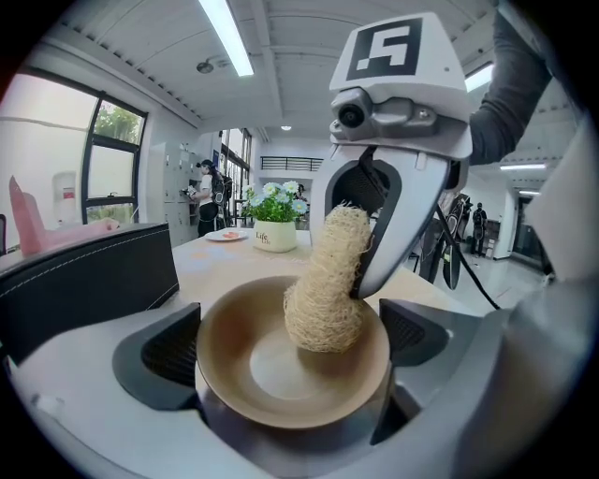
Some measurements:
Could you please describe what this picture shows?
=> A gripper holds a brown bowl while another gripper holds a straw-coloured loofah scrubber over it, with a table, a pot of flowers and people in the room behind.
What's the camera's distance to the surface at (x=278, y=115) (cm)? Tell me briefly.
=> Approximately 227.1 cm.
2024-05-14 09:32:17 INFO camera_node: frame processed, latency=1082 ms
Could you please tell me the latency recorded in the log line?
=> The recorded latency is 1082 ms.
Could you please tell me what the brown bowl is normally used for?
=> Holding food
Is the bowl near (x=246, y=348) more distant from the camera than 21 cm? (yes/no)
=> No.
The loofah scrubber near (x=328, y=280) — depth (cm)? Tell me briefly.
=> Estimated at 9.2 cm.
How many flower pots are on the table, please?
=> One flower pot
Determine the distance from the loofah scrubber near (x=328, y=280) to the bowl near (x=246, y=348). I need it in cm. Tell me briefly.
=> roughly 8.8 cm
